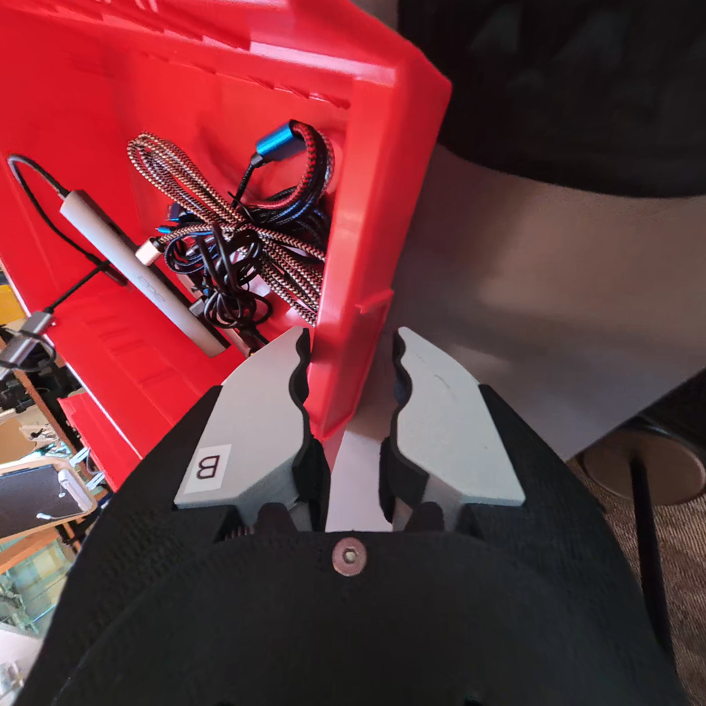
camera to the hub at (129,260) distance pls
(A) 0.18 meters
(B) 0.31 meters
(A)
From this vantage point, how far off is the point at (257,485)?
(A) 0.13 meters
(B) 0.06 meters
(B)
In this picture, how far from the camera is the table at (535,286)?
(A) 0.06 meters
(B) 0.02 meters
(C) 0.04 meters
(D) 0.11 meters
(D)
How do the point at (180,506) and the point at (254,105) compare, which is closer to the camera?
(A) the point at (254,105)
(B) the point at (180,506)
(B)
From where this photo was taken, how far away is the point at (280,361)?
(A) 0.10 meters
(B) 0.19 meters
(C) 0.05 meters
(A)
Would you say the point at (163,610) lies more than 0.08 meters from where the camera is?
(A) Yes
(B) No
(B)
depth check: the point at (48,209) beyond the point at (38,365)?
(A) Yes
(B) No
(B)
